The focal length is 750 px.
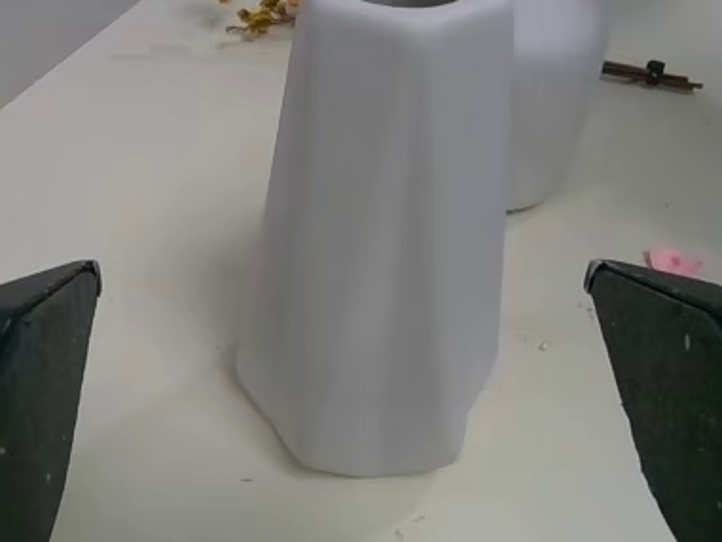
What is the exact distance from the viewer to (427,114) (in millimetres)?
150

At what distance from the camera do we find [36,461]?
0.08 meters

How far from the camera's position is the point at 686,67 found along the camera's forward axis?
1.311 feet

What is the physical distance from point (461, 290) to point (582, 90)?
126 millimetres

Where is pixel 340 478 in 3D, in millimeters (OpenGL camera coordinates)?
(-7, -62, -227)

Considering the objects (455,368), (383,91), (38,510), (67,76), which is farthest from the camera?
(67,76)

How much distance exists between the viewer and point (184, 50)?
1.264ft

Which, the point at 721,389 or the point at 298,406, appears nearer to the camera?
the point at 721,389

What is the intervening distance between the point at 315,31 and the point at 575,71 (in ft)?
0.48

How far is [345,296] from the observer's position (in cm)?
17.9

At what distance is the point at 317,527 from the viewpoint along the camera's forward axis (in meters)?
0.22

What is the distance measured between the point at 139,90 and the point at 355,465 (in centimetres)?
23.0

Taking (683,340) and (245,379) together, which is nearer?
(683,340)

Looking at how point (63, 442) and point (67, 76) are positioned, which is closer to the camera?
point (63, 442)

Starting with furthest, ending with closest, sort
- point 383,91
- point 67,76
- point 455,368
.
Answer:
point 67,76
point 455,368
point 383,91

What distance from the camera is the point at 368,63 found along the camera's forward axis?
14.5cm

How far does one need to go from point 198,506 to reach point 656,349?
16.2cm

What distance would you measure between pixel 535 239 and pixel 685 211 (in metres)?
0.07

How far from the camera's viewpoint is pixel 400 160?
155 millimetres

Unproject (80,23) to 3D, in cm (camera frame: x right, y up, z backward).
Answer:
(-15.7, 13.9, -40.0)

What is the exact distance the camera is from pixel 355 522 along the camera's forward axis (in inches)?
8.64

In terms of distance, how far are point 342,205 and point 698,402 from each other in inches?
3.75

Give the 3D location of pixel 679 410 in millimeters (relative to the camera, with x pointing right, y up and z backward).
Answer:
(34, -15, -87)
